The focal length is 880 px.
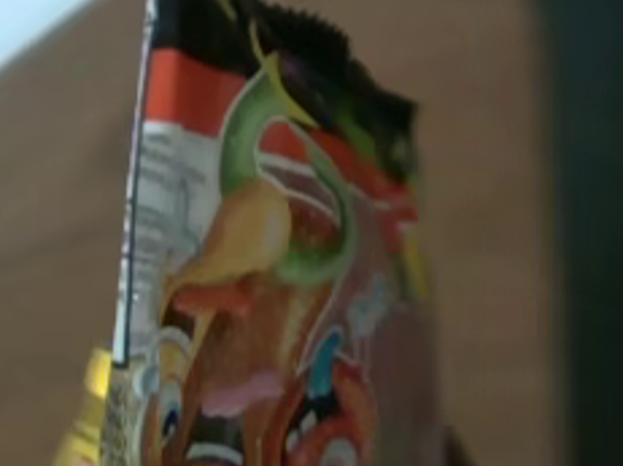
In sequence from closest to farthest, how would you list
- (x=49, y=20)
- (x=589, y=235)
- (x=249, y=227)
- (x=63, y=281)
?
(x=249, y=227)
(x=589, y=235)
(x=63, y=281)
(x=49, y=20)

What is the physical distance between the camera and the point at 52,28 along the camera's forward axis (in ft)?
1.646

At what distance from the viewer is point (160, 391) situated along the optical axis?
9.7 cm

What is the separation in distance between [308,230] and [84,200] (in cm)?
34.5

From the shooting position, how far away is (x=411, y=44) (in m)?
0.358

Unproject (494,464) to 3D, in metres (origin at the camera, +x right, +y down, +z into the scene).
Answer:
(0.058, 0.077, 0.310)

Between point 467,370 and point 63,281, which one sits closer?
point 467,370

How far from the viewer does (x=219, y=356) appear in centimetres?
10.9

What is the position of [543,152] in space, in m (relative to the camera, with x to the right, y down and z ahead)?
(0.076, -0.028, 0.320)

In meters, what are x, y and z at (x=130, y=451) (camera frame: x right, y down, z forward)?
(-0.019, 0.023, 0.092)

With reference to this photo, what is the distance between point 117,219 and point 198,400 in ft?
1.131

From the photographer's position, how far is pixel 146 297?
0.096 m

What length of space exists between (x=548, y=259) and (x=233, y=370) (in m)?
0.218

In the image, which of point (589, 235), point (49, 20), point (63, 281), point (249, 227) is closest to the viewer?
point (249, 227)

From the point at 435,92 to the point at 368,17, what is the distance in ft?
0.160

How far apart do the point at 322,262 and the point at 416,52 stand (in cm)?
23.6

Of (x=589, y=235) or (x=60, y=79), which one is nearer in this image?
(x=589, y=235)

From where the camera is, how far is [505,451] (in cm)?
30.9

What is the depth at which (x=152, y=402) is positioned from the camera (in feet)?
0.313

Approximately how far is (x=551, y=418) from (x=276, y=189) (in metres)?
0.207

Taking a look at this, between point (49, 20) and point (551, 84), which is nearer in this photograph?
point (551, 84)

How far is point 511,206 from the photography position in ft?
1.061

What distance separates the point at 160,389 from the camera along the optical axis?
0.319ft
